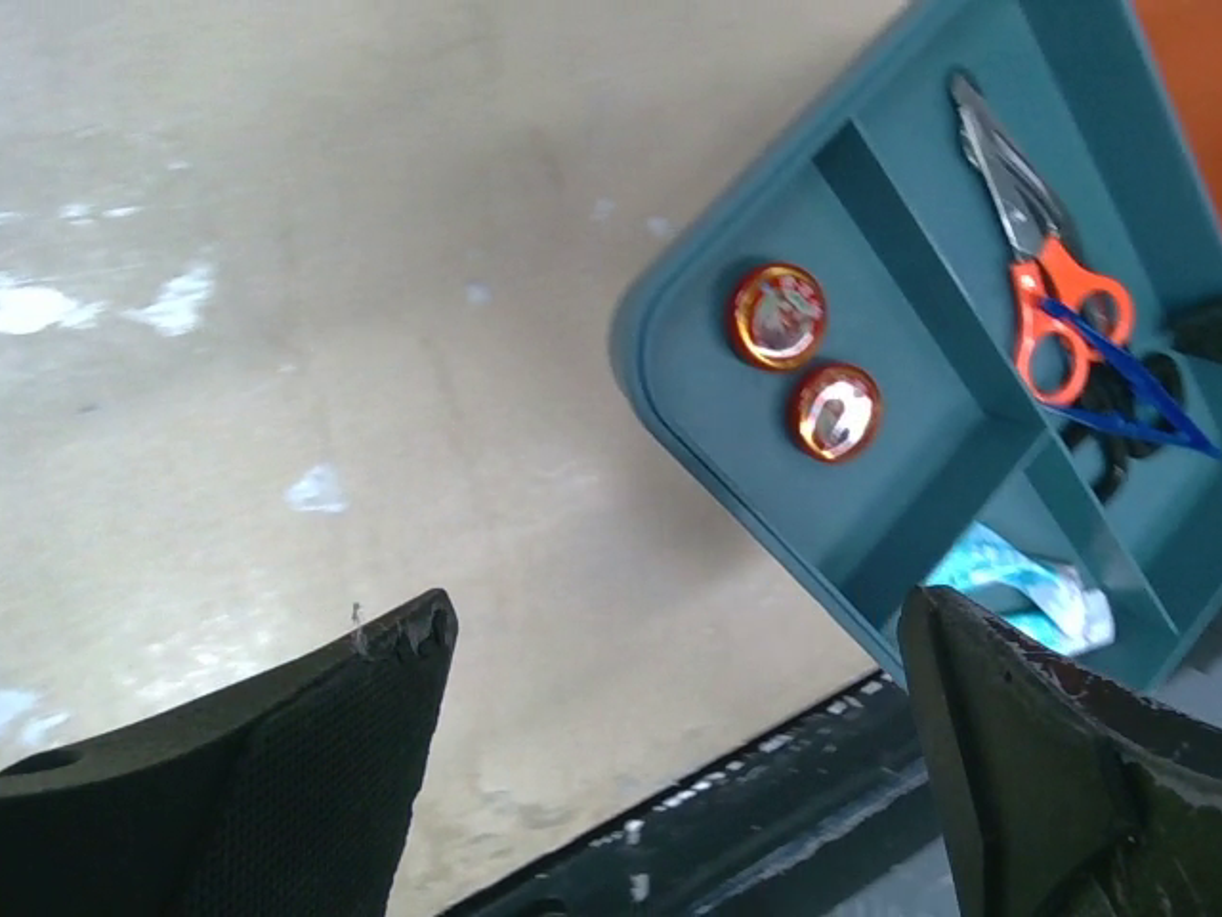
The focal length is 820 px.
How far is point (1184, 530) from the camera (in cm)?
28.2
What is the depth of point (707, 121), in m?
0.305
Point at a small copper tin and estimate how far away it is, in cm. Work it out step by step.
Location: (839, 396)
Edges: (836, 363), (836, 461)
Apparent size = 461 - 363 = 98 px
Real size ≈ 2.5 cm
Depth = focal length · real size / apparent size = 820 · 2.5 / 98 = 20.9 cm
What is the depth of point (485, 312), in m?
0.284
